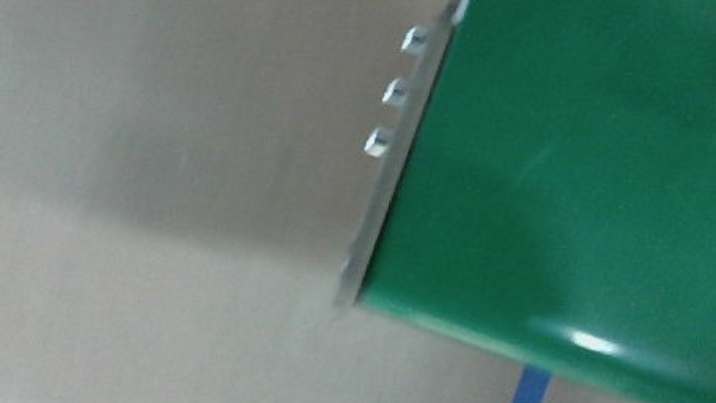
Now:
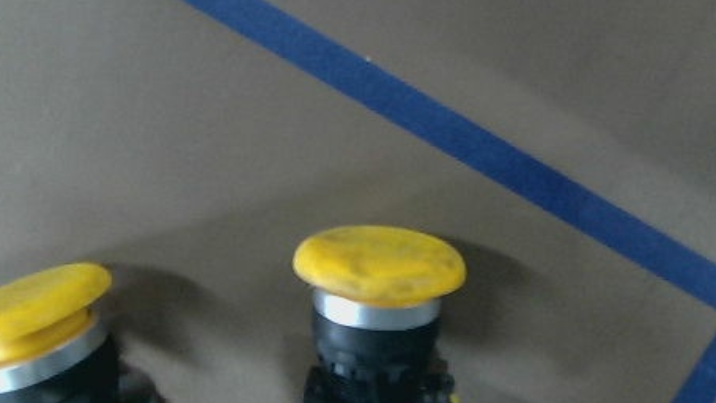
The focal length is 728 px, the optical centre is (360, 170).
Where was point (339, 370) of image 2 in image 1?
out of view
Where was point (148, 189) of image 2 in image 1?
out of view
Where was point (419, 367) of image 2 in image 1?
out of view
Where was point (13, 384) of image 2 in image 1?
out of view
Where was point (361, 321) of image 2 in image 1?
out of view
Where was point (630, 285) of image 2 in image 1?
out of view
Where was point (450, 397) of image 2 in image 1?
out of view
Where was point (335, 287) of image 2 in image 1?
out of view
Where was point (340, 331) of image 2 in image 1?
out of view
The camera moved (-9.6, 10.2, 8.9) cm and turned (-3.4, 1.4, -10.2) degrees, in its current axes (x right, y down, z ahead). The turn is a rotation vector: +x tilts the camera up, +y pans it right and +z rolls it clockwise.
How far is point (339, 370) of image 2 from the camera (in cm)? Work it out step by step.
Same point in image 1: out of view, so can't triangulate
Depth by eye ≈ 16.2 cm
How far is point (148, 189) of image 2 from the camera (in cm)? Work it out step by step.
Same point in image 1: out of view, so can't triangulate
Depth by eye ≈ 18.3 cm
